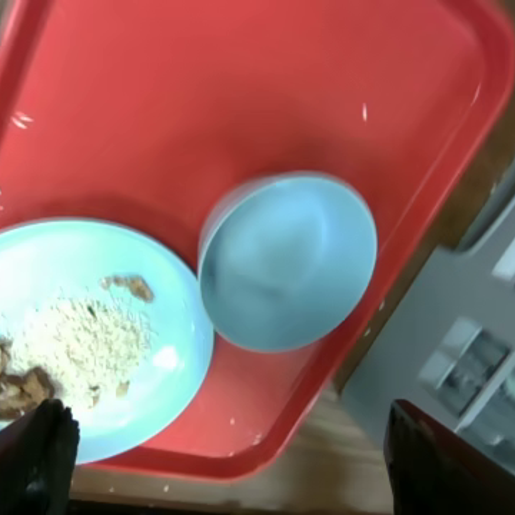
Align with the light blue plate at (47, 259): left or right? left
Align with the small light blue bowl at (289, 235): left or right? right
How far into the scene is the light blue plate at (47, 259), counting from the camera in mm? 285 mm
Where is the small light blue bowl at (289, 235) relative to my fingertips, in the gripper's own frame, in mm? right: 42 mm, then down: 59 mm, then forward: 234 mm
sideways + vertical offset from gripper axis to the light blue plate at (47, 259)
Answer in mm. left: 112 mm, then down: 54 mm
